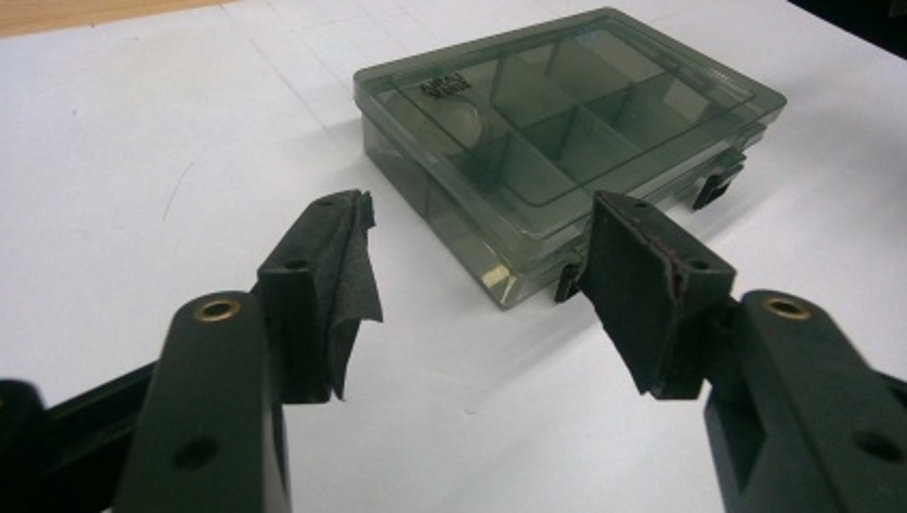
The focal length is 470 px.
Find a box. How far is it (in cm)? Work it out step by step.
Position in the image: (567, 129)
Endpoints: (404, 199), (786, 102)
Apparent size = √((786 − 404)² + (199 − 102)²) = 394 px
Physical size ≈ 21.7 cm
Depth = focal length × physical size ÷ apparent size = 470 × 21.7 ÷ 394 = 25.9 cm
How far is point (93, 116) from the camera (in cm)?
24.7
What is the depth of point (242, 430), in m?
0.054
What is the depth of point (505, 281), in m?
0.198
